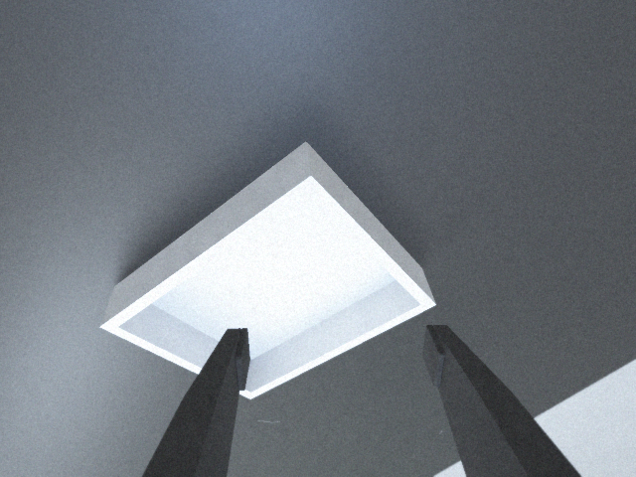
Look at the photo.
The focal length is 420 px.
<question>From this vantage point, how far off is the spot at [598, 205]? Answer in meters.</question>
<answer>Approximately 0.192 m.</answer>
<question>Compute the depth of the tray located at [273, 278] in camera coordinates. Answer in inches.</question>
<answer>Approximately 7.9 in.</answer>
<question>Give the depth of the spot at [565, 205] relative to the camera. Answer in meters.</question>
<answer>Approximately 0.190 m.</answer>
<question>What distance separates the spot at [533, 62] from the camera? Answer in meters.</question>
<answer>Approximately 0.145 m.</answer>
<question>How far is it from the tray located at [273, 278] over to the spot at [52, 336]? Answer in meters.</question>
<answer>Approximately 0.123 m.</answer>
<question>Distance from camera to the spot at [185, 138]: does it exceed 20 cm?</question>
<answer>No.</answer>
